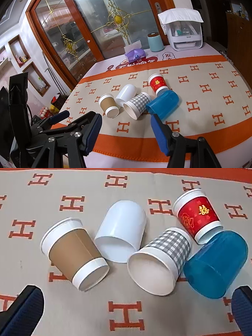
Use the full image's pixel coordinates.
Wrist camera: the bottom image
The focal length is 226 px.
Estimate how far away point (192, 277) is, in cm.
31.6
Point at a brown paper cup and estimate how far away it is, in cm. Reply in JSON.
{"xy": [75, 254], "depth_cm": 27.9}
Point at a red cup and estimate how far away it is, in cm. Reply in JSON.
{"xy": [196, 214], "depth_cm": 36.1}
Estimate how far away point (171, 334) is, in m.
0.27
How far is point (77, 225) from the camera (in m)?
0.31
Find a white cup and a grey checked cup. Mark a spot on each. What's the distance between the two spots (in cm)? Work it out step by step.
White cup: pixel (123, 228), depth ≈ 31.8 cm
Grey checked cup: pixel (161, 262), depth ≈ 26.8 cm
Offset in the image plane ≈ 6.3 cm
Depth offset = 31.8 - 26.8 = 5.0 cm
Straight-line distance = √(offset in the image plane² + depth offset²) = √(6.3² + 5.0²) = 8.0 cm
